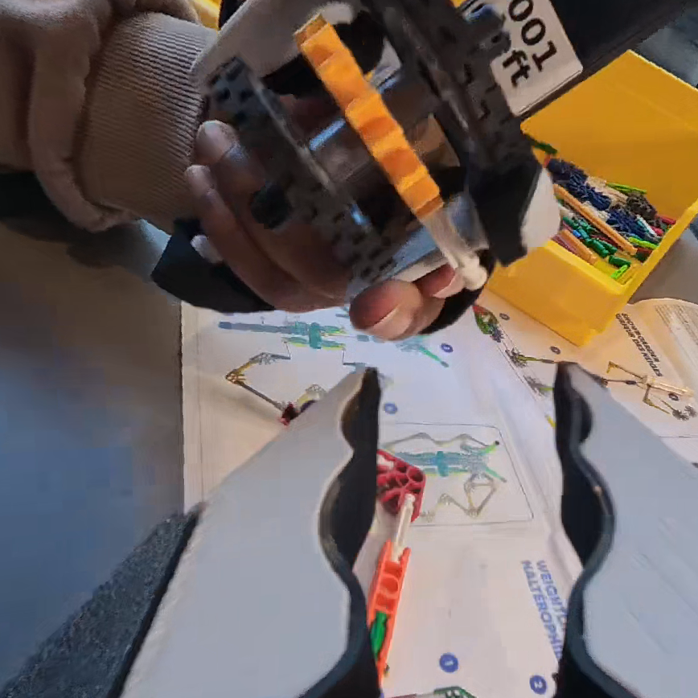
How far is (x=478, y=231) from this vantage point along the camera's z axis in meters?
0.148

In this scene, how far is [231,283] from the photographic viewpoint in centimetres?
23.6

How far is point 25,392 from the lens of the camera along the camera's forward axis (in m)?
0.260

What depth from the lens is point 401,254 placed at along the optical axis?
156mm

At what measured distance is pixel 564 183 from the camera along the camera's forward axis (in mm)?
535

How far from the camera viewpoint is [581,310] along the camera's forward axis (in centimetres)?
34.8

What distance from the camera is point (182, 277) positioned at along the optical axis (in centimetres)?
24.3
